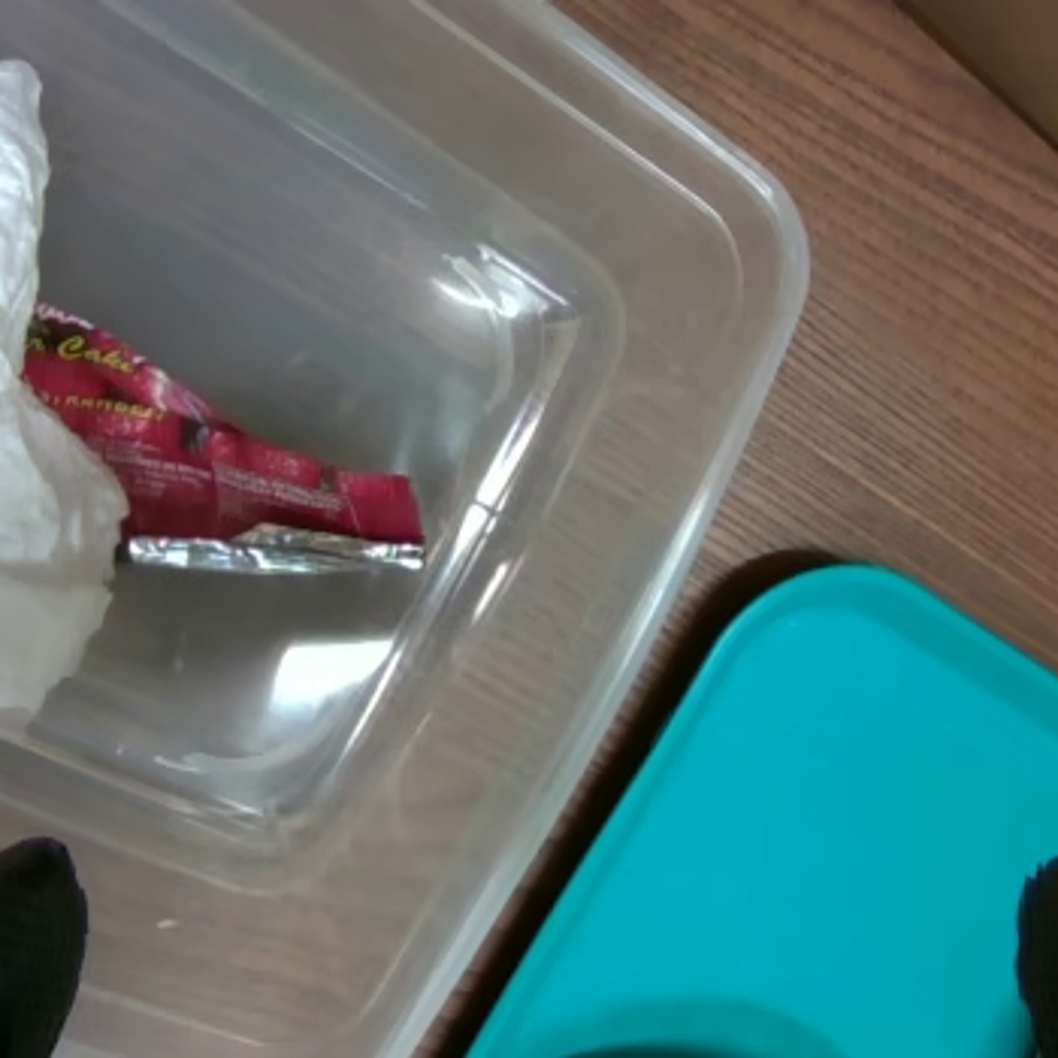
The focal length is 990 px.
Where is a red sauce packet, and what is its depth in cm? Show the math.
Location: (240, 503)
Edge pixels: (166, 564), (234, 426)
Size in the image = √((234 − 166)² + (564 − 426)²) = 154 px
Actual size ≈ 3.4 cm
Distance from the camera = focal length × actual size / size in the image = 990 × 3.4 / 154 = 21.9 cm
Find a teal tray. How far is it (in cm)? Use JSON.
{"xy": [772, 950], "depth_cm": 31.0}
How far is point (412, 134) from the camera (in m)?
0.250
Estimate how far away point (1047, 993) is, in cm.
9.1
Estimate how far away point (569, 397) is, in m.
0.271
